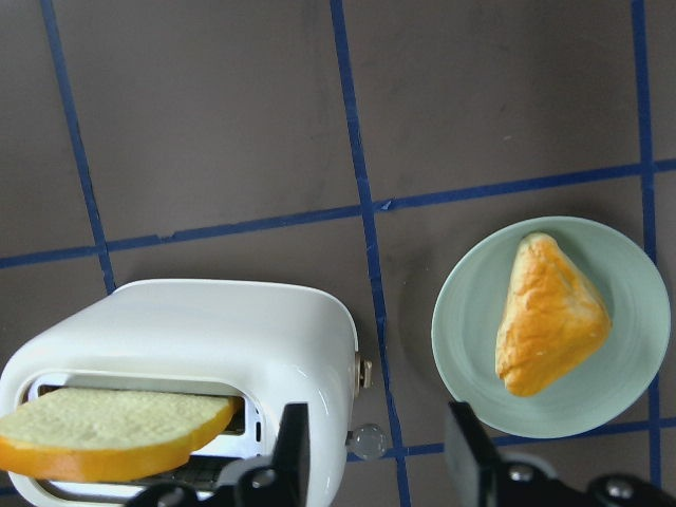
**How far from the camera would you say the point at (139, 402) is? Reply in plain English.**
In camera coordinates, the point at (139, 402) has a depth of 0.282m.

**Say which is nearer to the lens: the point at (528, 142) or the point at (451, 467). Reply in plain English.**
The nearer to the camera, of the point at (528, 142) and the point at (451, 467), is the point at (451, 467).

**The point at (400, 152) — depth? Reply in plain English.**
The depth of the point at (400, 152) is 0.421m.

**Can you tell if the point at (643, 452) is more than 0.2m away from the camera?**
Yes

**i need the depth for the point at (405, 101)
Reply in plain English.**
Relative to the camera, the point at (405, 101) sits at a depth of 0.412m.

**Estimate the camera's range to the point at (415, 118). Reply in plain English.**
In this image, the depth of the point at (415, 118) is roughly 0.415m.

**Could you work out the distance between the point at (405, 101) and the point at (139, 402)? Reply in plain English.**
The actual distance between the point at (405, 101) and the point at (139, 402) is close to 0.302m.

